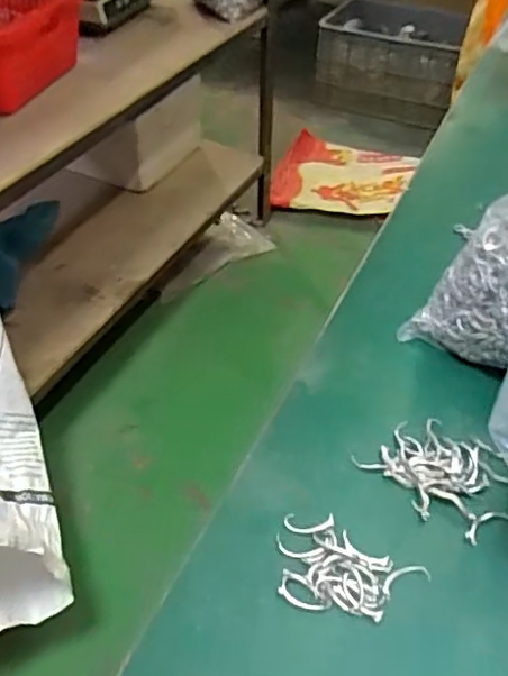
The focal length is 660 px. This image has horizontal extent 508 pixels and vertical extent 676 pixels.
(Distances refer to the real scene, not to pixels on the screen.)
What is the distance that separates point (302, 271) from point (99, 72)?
2.439 feet

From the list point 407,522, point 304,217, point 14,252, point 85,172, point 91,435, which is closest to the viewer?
point 407,522

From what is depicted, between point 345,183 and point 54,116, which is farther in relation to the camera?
point 345,183

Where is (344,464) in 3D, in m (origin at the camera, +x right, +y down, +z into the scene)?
(0.060, 0.084, 0.452)

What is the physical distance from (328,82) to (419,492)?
211.3 cm

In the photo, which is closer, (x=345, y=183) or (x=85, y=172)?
(x=85, y=172)

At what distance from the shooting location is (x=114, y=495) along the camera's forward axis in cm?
126.2

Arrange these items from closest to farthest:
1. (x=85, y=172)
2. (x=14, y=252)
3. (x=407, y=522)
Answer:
1. (x=407, y=522)
2. (x=14, y=252)
3. (x=85, y=172)

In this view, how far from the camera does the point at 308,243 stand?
1.814m

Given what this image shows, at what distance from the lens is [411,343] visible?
0.541 metres

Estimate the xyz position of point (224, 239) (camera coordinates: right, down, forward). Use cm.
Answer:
(-8.4, -27.4, 181.1)

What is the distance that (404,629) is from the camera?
378mm

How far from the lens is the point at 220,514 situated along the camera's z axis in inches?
16.36

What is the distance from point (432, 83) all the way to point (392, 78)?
0.130 m

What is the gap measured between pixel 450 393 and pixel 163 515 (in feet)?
2.855

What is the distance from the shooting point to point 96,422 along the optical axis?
136.3cm

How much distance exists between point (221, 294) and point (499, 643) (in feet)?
4.568

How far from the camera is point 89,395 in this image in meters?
1.407

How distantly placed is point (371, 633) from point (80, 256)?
1193mm

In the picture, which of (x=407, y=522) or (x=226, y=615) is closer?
(x=226, y=615)

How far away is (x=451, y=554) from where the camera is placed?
41.1 cm

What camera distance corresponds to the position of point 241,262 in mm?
1774

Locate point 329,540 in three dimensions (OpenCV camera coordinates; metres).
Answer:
(0.045, 0.122, 0.408)
